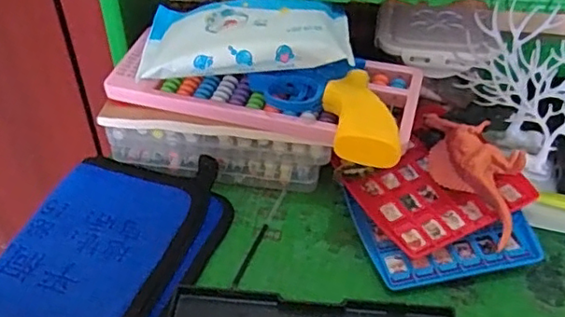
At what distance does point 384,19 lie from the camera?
1.869ft

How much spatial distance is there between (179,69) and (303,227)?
16.4 centimetres

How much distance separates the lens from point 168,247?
1.493 ft

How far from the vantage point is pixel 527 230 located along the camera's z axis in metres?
0.467

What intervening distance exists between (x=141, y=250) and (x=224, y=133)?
11.9 centimetres

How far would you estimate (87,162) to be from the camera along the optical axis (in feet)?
1.747

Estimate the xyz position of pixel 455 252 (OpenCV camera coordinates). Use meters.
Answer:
(0.135, 0.074, 0.463)

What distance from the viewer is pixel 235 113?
47.9 centimetres

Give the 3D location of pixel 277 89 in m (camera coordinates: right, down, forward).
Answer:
(-0.004, -0.055, 0.473)

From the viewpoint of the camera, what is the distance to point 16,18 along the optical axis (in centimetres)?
72.0

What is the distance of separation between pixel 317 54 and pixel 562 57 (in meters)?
0.205

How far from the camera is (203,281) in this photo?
447mm

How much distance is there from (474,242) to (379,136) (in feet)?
0.433

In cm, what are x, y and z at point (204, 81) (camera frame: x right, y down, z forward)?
(-6.7, -6.6, 49.9)

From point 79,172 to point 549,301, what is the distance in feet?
1.313

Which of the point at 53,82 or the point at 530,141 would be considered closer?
the point at 530,141

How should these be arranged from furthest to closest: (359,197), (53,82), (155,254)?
(53,82), (359,197), (155,254)

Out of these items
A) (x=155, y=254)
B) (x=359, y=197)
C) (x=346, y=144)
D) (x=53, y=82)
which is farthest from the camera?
(x=53, y=82)

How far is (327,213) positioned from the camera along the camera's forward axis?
0.500 metres

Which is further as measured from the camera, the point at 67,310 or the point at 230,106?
the point at 230,106

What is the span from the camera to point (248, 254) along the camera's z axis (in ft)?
1.541

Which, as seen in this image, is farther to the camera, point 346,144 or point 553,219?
point 553,219

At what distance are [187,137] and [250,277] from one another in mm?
141
